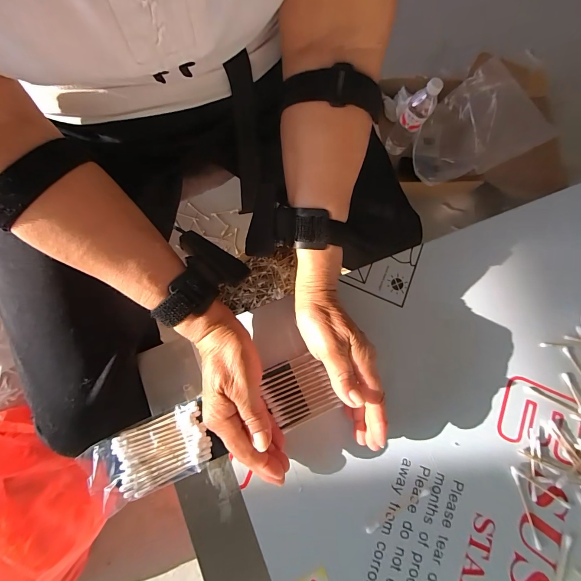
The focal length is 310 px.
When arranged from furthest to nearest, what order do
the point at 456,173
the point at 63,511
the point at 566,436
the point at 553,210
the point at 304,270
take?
the point at 456,173 → the point at 63,511 → the point at 553,210 → the point at 566,436 → the point at 304,270

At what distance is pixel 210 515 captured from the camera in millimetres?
298

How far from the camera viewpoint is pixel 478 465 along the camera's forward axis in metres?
0.32

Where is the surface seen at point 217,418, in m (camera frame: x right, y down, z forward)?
(-0.058, 0.102, 0.250)

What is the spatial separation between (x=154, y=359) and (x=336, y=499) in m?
0.23

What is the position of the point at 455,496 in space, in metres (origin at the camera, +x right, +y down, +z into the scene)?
(0.167, 0.208, 0.316)

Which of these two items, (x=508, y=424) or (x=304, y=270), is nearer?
(x=304, y=270)

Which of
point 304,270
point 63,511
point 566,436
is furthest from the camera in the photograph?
point 63,511

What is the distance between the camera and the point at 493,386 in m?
0.34

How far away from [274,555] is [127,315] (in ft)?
0.88

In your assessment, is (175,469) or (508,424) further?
(508,424)

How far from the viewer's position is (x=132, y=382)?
1.047ft

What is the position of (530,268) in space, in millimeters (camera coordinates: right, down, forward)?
(286, -26, 374)

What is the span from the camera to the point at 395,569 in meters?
0.30

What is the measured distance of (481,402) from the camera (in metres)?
0.34

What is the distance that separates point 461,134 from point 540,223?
628 millimetres

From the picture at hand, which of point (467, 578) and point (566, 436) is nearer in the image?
point (467, 578)

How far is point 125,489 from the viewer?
287 millimetres

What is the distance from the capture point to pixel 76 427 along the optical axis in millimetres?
276

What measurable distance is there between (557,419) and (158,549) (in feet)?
2.66

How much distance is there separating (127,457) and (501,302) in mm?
425

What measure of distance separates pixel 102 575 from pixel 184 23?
0.97m

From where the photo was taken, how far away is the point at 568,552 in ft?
1.02
